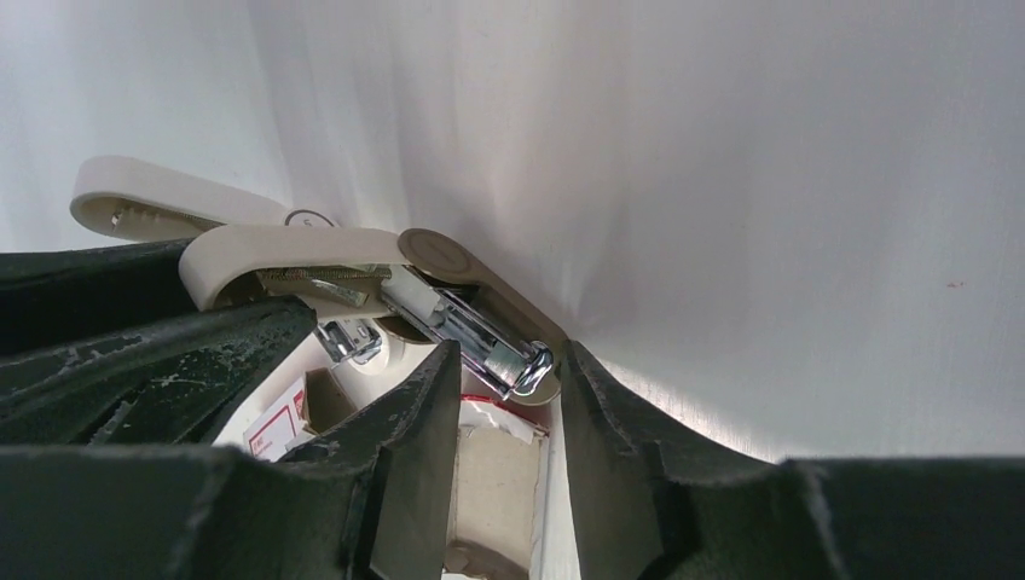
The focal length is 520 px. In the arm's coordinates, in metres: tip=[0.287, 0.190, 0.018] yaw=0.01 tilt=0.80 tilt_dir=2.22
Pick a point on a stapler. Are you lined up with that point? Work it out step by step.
Stapler: at (302, 251)
Where the gripper would land if lowered straight down: (510, 350)
Gap right in the image: about -0.031 m
Gap up in the image: about 0.033 m
Image right, in the arm's axes = (cos(yaw), sin(yaw)) = (cos(0.01), sin(0.01)) = (1.000, 0.010)
Image up, in the arm's axes = (-sin(yaw), cos(yaw)) = (-0.010, 1.000)
Move = gap right * image right + gap up * image up = -0.031 * (1.000, 0.010) + 0.033 * (-0.010, 1.000) = (-0.031, 0.033) m
New position = tip + move = (0.287, 0.190) + (-0.031, 0.033) = (0.256, 0.223) m
Length of the move = sqrt((-0.031)^2 + 0.033^2) = 0.045 m
Lined up (within 0.02 m)? 0.045 >= 0.02, so no
